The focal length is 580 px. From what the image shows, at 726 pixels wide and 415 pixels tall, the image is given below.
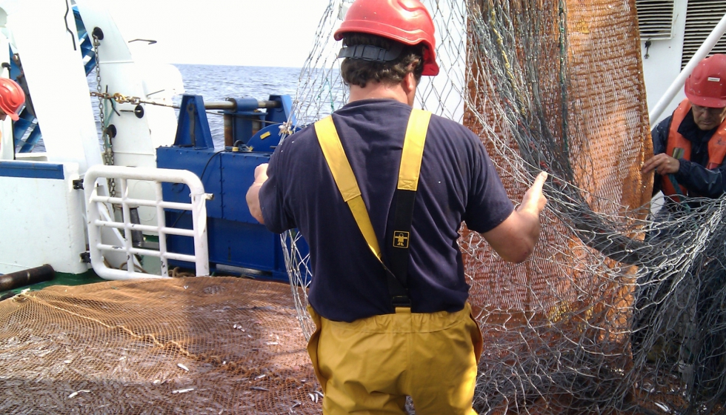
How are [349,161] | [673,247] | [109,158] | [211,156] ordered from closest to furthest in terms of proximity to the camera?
[349,161], [673,247], [211,156], [109,158]

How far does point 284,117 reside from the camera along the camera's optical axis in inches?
264

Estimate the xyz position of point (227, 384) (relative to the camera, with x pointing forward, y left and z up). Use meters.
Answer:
(2.99, 0.71, -0.92)

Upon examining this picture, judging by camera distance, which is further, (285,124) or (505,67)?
(285,124)

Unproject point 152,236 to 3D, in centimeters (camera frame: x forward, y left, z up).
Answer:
(686, 250, -34)

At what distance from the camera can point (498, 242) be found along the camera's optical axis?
164 cm

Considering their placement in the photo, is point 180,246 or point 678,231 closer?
point 678,231

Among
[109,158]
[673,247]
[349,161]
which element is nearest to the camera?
[349,161]

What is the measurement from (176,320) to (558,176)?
98.0 inches

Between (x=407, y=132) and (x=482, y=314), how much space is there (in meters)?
1.59

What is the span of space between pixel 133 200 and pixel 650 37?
4419 millimetres

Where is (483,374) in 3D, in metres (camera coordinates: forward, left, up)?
(2.60, -0.54, -0.75)

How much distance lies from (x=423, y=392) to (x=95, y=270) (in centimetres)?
455

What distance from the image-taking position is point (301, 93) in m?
2.98

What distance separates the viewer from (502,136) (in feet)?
8.81

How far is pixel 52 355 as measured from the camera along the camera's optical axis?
10.7 feet

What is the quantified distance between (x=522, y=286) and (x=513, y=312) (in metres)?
0.14

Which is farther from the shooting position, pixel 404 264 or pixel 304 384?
pixel 304 384

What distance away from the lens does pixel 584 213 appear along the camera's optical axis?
246cm

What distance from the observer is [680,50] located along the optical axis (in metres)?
4.55

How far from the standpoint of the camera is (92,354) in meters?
3.27

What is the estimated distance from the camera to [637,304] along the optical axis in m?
2.58

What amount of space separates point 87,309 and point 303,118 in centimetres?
204
